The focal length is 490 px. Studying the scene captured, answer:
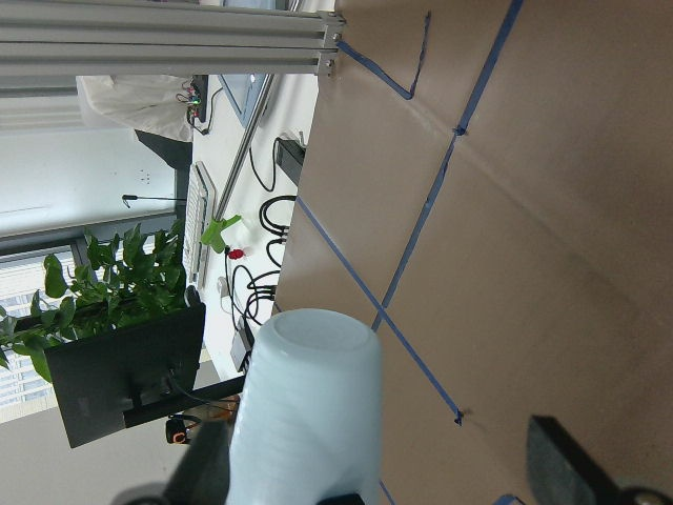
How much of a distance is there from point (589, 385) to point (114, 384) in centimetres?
100.5

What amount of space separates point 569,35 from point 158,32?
0.355 m

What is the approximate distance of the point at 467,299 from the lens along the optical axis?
48.2 centimetres

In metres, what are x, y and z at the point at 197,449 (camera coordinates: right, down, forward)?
(-0.036, 0.051, 0.126)

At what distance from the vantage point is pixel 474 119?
1.416ft

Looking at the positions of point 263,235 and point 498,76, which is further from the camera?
point 263,235

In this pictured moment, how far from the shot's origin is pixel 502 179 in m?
0.419

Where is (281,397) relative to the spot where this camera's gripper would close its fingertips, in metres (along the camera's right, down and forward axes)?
(-0.037, 0.005, 0.052)

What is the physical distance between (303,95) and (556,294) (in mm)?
561

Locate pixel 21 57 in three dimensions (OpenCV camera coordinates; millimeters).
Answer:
(-269, -165, 411)

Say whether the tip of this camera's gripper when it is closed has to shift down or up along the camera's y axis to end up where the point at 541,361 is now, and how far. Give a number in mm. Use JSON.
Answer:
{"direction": "down", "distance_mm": 36}

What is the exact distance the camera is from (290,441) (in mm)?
211

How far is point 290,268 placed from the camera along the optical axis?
813 mm

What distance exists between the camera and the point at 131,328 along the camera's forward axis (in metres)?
0.982

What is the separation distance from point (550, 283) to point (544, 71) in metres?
0.166

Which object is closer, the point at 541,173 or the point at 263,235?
the point at 541,173

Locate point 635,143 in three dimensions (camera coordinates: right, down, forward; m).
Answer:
(0.197, -0.072, 0.323)

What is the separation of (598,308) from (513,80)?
7.48 inches

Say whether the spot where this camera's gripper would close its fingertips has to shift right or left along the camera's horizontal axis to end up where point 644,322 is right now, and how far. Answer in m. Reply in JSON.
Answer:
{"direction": "right", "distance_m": 0.202}

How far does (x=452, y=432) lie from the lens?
1.775ft

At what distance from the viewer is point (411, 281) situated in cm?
54.9

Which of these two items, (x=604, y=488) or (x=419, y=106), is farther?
(x=419, y=106)

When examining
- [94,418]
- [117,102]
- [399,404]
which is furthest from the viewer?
[117,102]

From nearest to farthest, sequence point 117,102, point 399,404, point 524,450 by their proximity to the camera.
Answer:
point 524,450
point 399,404
point 117,102

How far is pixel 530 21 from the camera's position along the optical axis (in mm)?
369

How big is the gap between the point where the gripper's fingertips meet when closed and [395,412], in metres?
0.495

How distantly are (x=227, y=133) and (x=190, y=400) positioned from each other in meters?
0.645
